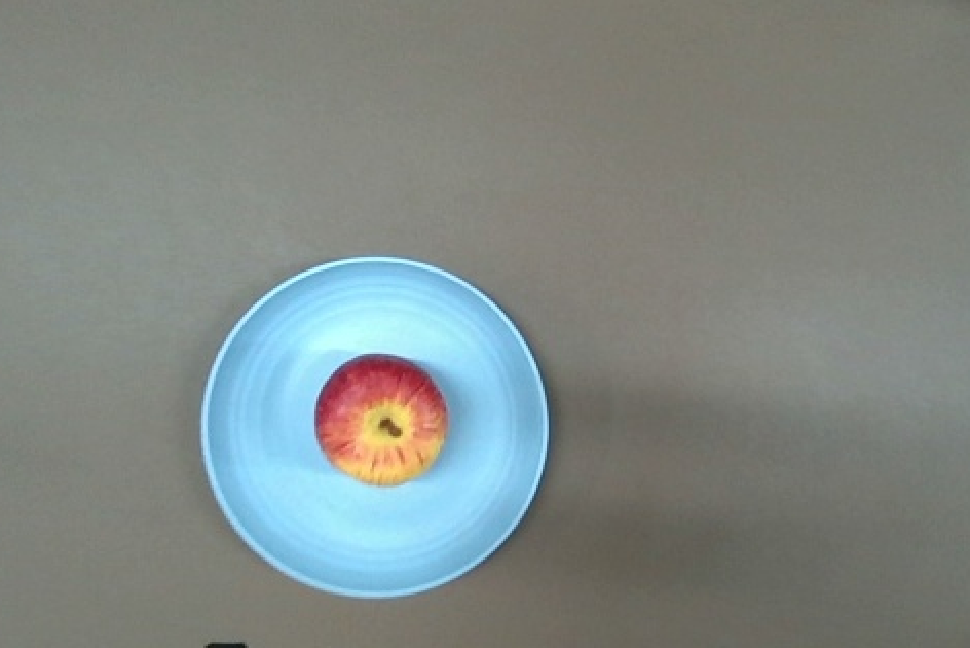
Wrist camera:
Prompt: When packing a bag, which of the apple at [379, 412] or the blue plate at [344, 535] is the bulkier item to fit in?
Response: the blue plate

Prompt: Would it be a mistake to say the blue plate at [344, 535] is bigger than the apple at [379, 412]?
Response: no

